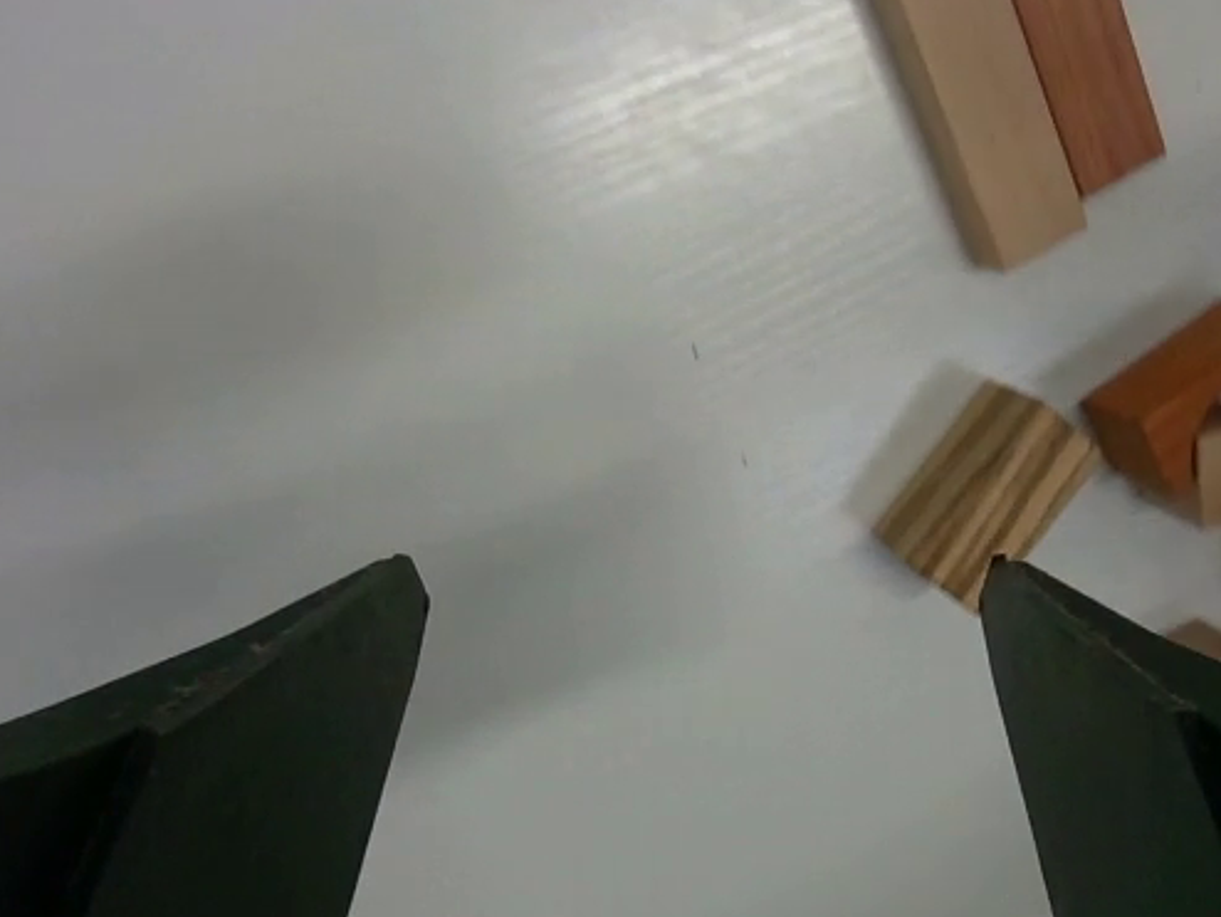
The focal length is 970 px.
What does the tan block at [1009, 465] measure across in millimeters?
=> roughly 40 millimeters
Need to know how long the tan block at [1009, 465] is before moving on. Use millimeters.
=> I'd say 59 millimeters.
Depth estimate for the tan block at [1009, 465], please. Use millimeters.
=> It's 272 millimeters away.
